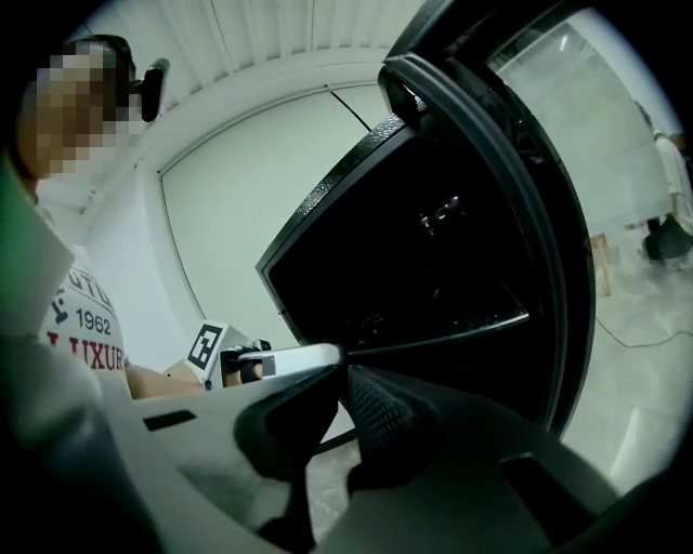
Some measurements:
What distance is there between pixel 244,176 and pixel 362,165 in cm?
120.4
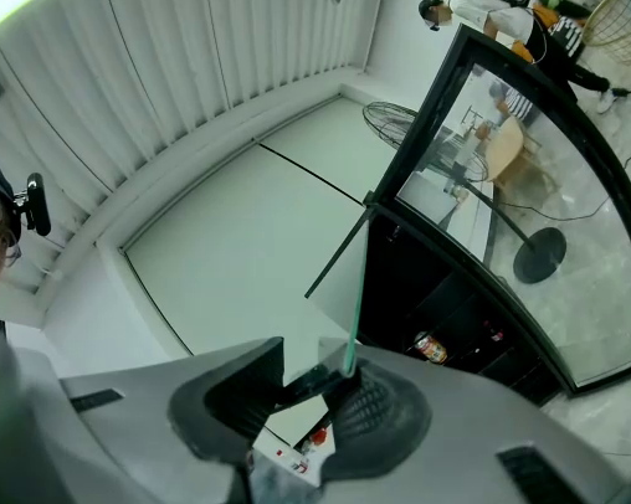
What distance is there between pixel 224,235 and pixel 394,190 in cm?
130.4
